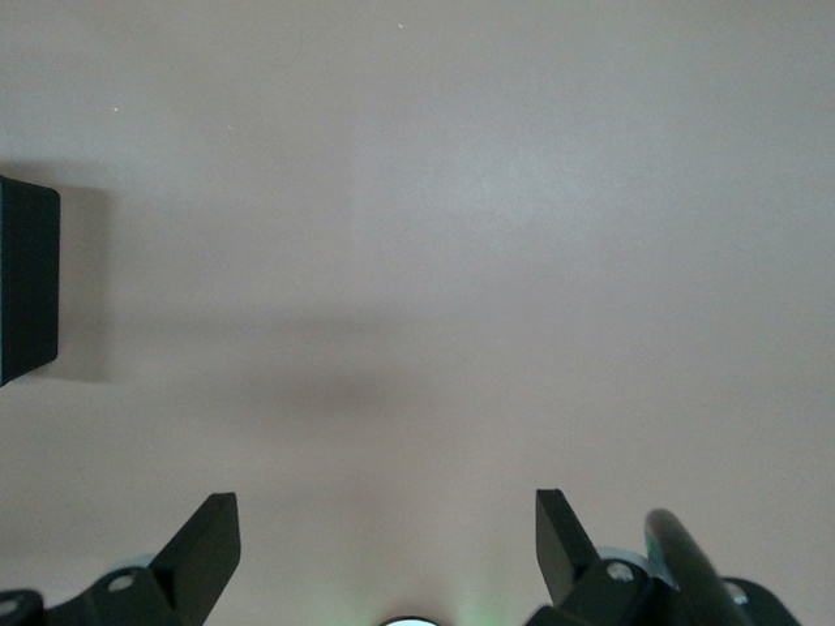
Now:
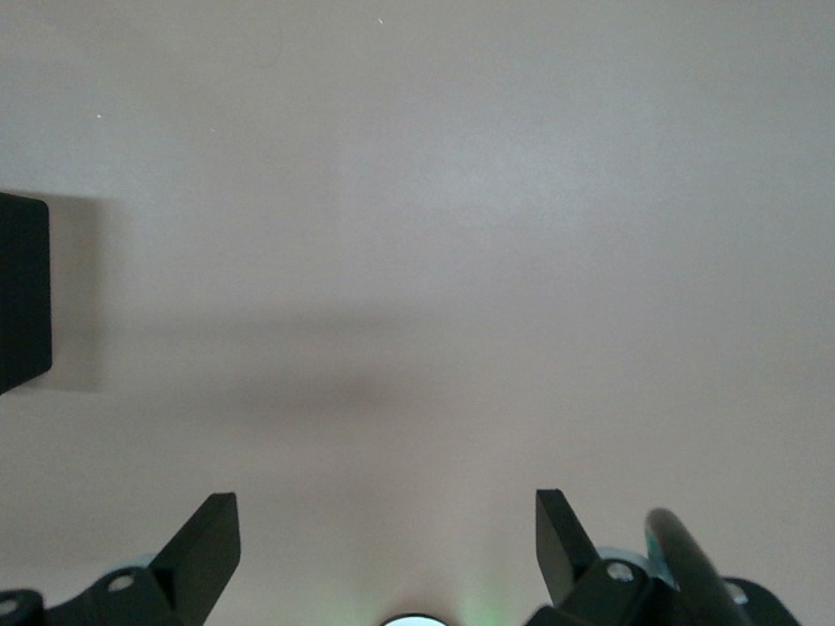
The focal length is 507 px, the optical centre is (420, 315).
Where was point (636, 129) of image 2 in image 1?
[648, 142]
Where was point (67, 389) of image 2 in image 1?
[71, 380]
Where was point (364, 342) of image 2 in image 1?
[372, 343]
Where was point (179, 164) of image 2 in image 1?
[194, 160]
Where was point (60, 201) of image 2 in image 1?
[73, 192]
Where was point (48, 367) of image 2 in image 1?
[54, 357]
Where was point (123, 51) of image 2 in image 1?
[142, 45]
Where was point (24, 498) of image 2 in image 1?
[22, 489]
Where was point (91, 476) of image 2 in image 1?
[92, 469]
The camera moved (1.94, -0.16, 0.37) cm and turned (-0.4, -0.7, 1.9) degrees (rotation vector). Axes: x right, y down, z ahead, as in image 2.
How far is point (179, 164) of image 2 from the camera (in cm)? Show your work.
Match in image 1: (194, 160)
Lens distortion: small
Corrected for the turn = (194, 160) rotated by (0.4, 0.7, -1.9) degrees = (196, 164)
Disparity in x = 196 - 179 = 17 px
Pixels from centre = 196 - 420 = -224 px
Depth = (focal length * move right - pixels from centre * move ahead) / disparity = (507 * 1.94 - (-224) * 0.37) / 17 = (983.58 - (-82.88)) / 17 = 1066.46 / 17 = 62.7 cm
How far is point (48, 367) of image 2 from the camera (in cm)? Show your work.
Match in image 1: (54, 357)
Lens distortion: small
Corrected for the turn = (54, 357) rotated by (0.4, 0.7, -1.9) degrees = (65, 365)
Disparity in x = 65 - 48 = 17 px
Pixels from centre = 65 - 420 = -355 px
Depth = (focal length * move right - pixels from centre * move ahead) / disparity = (507 * 1.94 - (-355) * 0.37) / 17 = (983.58 - (-131.35)) / 17 = 1114.93 / 17 = 65.6 cm
